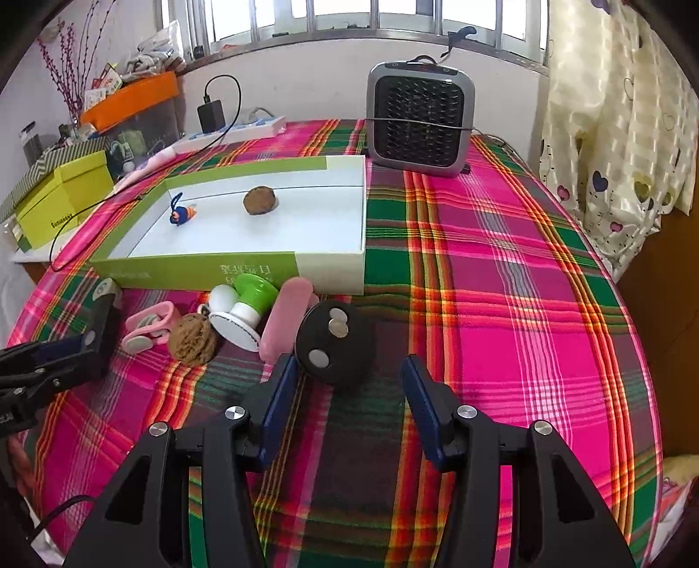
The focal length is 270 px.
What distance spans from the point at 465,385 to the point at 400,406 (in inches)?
1.46

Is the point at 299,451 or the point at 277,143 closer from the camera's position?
the point at 299,451

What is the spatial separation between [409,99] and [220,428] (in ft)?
0.99

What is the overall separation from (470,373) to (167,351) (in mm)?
184

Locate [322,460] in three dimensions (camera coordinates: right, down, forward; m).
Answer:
(-0.012, 0.077, 0.106)

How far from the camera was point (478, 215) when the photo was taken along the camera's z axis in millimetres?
229

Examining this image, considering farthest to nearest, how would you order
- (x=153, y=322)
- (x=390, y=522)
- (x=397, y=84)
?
(x=397, y=84) > (x=153, y=322) > (x=390, y=522)

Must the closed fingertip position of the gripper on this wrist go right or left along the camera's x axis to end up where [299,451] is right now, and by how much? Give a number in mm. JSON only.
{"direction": "left", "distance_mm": 23}

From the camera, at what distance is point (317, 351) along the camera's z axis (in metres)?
0.12

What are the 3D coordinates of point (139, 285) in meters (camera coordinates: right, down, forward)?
(-0.176, -0.007, 0.178)

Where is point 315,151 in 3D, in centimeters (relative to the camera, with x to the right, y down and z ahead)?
(-4.6, -20.2, 34.4)

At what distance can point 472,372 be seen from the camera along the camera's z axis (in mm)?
131

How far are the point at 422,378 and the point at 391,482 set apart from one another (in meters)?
0.05

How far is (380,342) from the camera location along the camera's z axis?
0.15m

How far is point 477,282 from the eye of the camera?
0.17m

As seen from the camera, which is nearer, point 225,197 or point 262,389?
point 262,389

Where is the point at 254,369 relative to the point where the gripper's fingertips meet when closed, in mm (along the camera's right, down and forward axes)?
(-52, 5, 7)

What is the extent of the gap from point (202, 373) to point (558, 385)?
0.693ft

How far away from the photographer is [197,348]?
126 mm

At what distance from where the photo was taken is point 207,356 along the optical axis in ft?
0.44

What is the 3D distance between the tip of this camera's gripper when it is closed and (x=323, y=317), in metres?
0.03

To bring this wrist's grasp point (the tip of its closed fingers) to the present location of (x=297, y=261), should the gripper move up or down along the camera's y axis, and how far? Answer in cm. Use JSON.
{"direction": "up", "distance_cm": 5.5}

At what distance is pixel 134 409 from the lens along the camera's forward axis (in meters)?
0.12

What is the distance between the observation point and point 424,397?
8.5 cm

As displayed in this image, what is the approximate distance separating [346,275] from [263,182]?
0.17 m

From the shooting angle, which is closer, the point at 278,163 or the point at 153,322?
the point at 153,322

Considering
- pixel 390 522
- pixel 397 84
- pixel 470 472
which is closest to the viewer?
pixel 470 472
